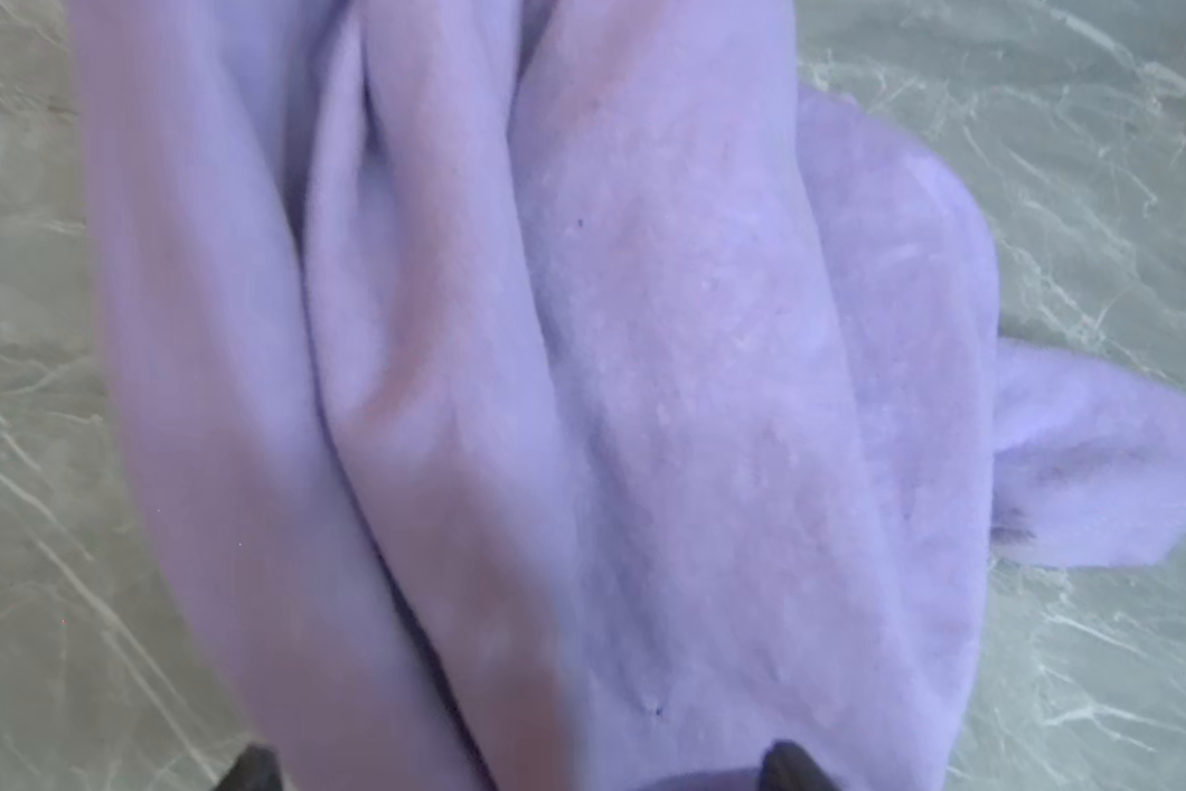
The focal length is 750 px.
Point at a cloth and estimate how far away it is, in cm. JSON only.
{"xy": [592, 439], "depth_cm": 13.6}
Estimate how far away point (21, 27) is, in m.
0.236
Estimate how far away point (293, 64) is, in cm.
15.0
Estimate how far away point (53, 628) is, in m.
0.181
